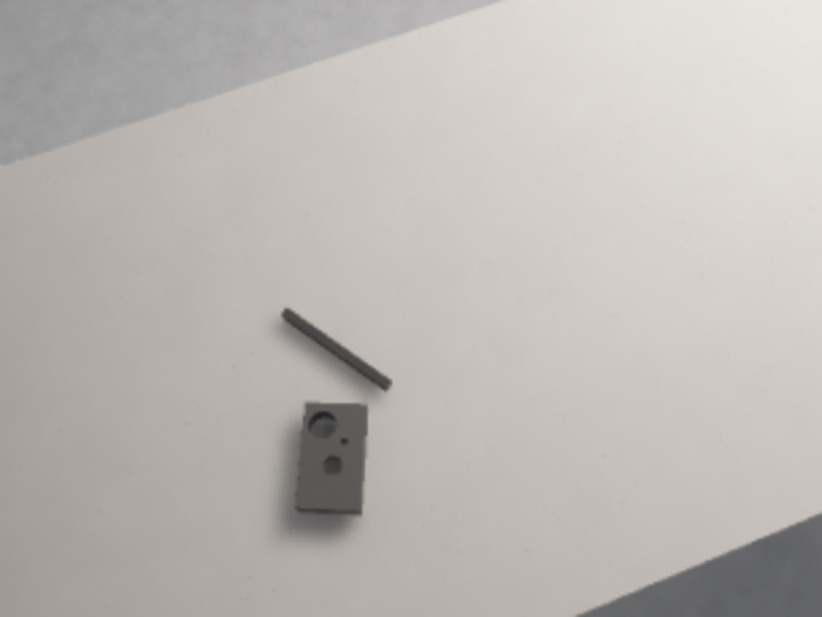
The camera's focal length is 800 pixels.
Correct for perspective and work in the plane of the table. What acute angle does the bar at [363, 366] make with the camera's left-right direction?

Approx. 37 degrees

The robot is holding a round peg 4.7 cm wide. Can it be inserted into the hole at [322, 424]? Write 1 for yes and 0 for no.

0

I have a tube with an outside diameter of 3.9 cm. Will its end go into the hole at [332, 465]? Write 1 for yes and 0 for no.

0

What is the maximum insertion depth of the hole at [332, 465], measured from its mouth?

Approx. 0.9 cm

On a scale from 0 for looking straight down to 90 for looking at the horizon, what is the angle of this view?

Approx. 24 degrees

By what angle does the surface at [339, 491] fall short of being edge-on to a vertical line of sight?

Approx. 89 degrees

